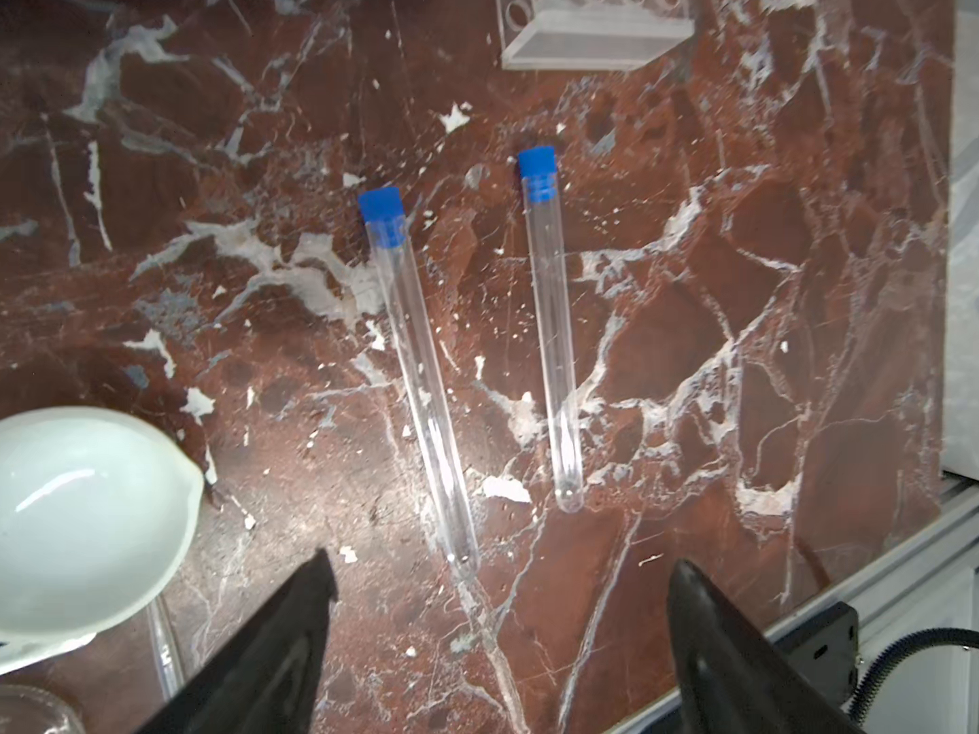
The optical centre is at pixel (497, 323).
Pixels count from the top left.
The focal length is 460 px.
Q: How would the fingertips need to move, in inches along the camera axes x forward, y right, z down, to reach the blue-capped test tube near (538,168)? Give x, y, z.
A: (4.0, 0.7, -4.5)
